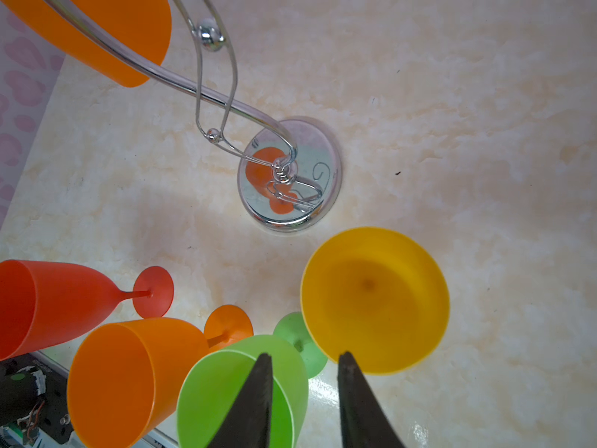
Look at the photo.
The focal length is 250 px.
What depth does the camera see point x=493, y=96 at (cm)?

29.9 centimeters

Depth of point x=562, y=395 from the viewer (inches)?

9.5 inches

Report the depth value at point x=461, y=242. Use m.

0.284 meters

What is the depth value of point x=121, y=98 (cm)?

46.9 centimeters

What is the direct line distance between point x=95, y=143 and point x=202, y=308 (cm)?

36.2 centimeters

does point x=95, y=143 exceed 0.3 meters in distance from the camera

Yep

